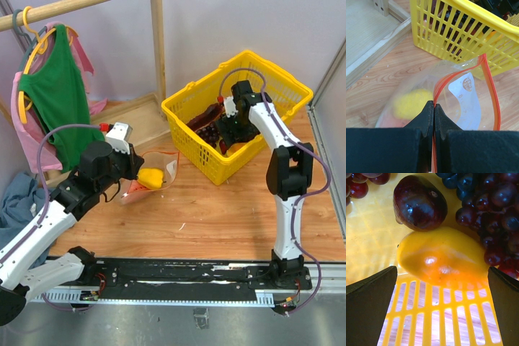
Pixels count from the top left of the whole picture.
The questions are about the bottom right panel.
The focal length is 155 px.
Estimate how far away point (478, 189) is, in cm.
13.3
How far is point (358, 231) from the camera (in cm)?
18.0
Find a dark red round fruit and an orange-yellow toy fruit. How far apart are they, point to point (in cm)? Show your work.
Dark red round fruit: at (420, 203), depth ≈ 12.3 cm
Orange-yellow toy fruit: at (442, 255), depth ≈ 14.5 cm
Difference in the image plane ≈ 4.6 cm
Depth difference = 14.5 - 12.3 = 2.2 cm
Straight-line distance = √(difference in the image plane² + depth difference²) = √(4.6² + 2.2²) = 5.1 cm
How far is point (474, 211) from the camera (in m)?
0.138
